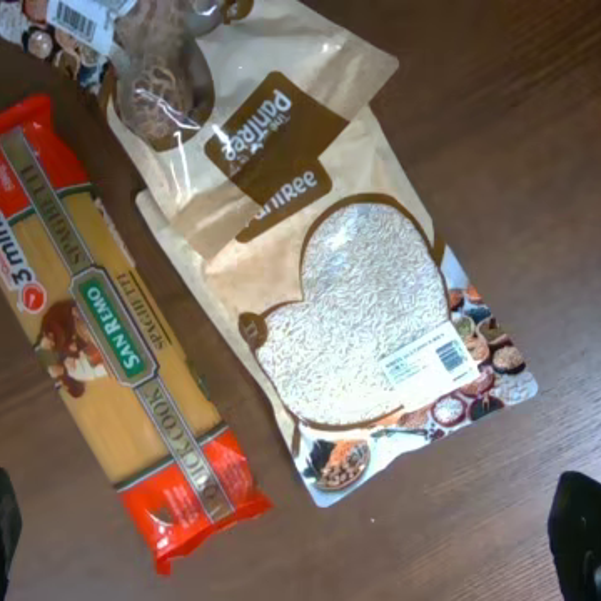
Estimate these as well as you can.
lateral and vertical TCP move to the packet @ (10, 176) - left by 18 centimetres and up by 0 centimetres
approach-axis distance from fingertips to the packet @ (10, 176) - 27 centimetres
